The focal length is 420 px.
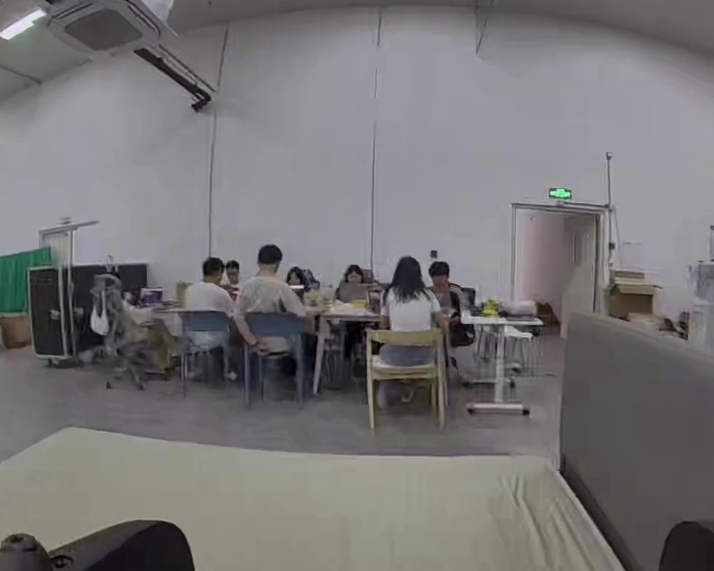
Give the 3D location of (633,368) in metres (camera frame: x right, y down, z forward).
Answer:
(0.582, 0.167, 0.735)

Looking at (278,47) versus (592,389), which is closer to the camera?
(592,389)

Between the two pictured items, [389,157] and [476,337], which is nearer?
[476,337]

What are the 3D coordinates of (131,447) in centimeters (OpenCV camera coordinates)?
(-88.5, 58.2, 137.6)

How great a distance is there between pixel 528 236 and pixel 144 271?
626.1 centimetres

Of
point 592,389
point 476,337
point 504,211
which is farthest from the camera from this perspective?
point 504,211

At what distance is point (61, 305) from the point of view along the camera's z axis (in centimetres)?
450.3

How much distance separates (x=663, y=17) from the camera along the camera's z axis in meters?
4.539

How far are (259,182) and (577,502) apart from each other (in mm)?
6093

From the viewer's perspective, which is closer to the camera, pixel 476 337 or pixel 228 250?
pixel 476 337

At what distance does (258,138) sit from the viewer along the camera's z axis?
243.48 inches

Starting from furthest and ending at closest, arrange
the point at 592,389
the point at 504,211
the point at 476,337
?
the point at 504,211, the point at 476,337, the point at 592,389

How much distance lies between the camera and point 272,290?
3.161 meters

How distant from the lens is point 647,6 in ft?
14.424

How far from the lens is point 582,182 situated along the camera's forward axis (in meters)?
5.570

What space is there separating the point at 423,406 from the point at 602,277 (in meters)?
4.140

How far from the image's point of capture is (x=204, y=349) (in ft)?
12.037

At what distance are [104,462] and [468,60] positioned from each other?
6578 millimetres

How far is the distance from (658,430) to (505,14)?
707.8cm

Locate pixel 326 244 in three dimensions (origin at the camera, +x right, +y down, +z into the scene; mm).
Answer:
(-455, -595, 6100)

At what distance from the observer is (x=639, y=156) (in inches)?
212.82

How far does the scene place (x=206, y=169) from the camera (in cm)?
631.3

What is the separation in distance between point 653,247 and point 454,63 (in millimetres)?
4272
